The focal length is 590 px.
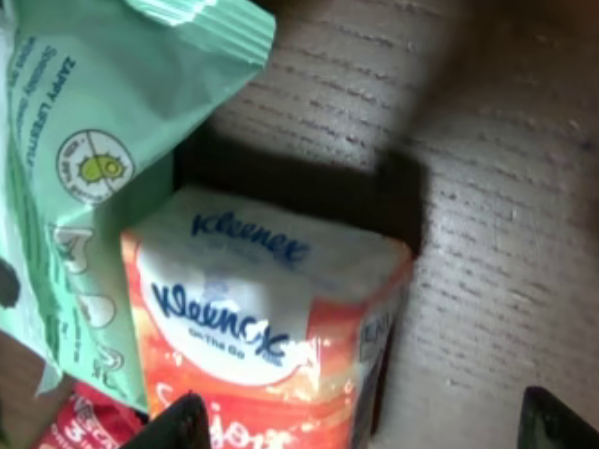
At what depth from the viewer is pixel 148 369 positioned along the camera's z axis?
0.427 feet

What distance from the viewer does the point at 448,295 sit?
12.4 centimetres

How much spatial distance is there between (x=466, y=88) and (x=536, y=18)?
16 millimetres

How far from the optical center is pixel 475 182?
0.108m

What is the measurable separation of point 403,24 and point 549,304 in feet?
0.206

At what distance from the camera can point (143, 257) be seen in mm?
115

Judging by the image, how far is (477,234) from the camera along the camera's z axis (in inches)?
4.48

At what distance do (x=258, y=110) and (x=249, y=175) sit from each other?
0.016 m

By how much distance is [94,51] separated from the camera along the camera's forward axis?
0.098 metres

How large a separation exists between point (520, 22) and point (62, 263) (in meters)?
0.093

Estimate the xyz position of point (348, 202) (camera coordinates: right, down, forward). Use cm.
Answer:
(1.0, -0.5, 12.2)

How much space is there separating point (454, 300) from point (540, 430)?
50 mm

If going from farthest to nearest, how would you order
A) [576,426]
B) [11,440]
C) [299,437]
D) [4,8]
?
1. [11,440]
2. [299,437]
3. [4,8]
4. [576,426]

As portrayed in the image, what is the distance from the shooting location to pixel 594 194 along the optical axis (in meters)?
0.100

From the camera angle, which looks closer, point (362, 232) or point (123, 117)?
point (123, 117)

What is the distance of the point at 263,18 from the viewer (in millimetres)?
93

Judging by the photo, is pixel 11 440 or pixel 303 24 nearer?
pixel 303 24

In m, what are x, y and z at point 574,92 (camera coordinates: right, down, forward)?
(0.046, -0.022, 0.093)

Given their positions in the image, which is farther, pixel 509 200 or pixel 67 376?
pixel 67 376

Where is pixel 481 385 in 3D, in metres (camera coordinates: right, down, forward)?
(0.043, 0.038, 0.133)

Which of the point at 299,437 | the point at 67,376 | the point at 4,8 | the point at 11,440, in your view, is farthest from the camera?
the point at 11,440

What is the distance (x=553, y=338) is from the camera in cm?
11.9

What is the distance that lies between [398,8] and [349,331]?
57 mm
